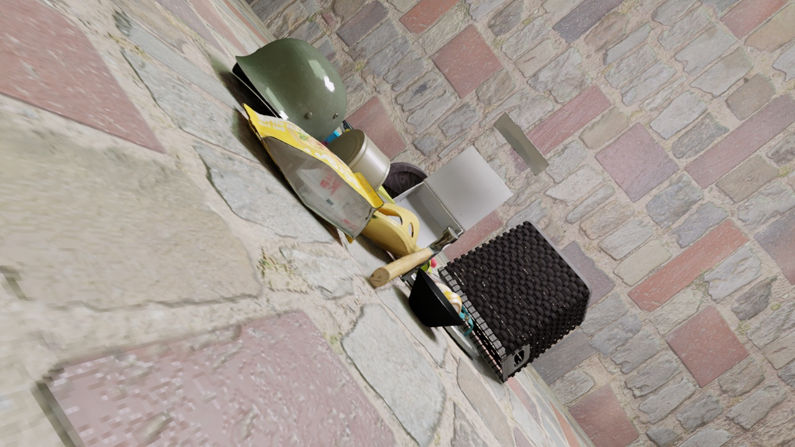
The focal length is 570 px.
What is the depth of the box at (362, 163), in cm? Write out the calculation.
Endpoints: (326, 143), (379, 194)
True size ≈ 16.3 cm
Apparent size = sqrt((379 - 326)^2 + (194 - 143)^2) = 74 px
Depth = focal length * true size / apparent size = 570 * 16.3 / 74 = 125.6 cm
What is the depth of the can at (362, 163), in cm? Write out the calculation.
Endpoints: (335, 137), (383, 182)
True size ≈ 11.8 cm
Apparent size = sqrt((383 - 335)^2 + (182 - 137)^2) = 66 px
Depth = focal length * true size / apparent size = 570 * 11.8 / 66 = 101.9 cm
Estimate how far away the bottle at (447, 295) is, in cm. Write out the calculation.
Endpoints: (436, 281), (460, 313)
True size ≈ 7.6 cm
Apparent size = sqrt((460 - 436)^2 + (313 - 281)^2) = 40 px
Depth = focal length * true size / apparent size = 570 * 7.6 / 40 = 108.3 cm
